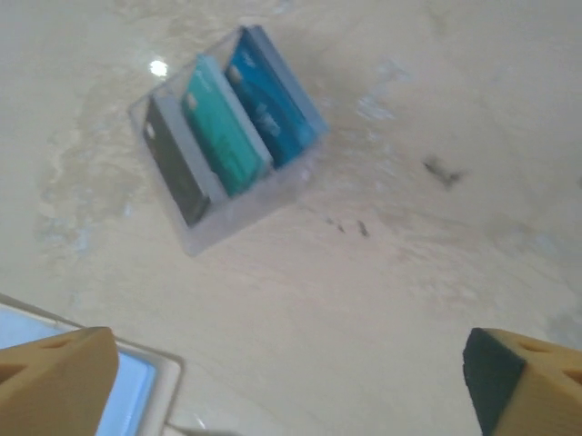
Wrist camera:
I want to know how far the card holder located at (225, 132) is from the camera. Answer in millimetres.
230 millimetres, roughly.
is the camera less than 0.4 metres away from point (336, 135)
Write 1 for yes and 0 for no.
1
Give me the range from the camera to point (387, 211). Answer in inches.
It's roughly 10 inches from the lens.
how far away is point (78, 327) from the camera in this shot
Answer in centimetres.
I'd estimate 26 centimetres.
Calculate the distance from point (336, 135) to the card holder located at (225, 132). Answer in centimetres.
Straight line: 9 centimetres.
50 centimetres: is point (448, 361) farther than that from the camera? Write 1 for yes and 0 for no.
0
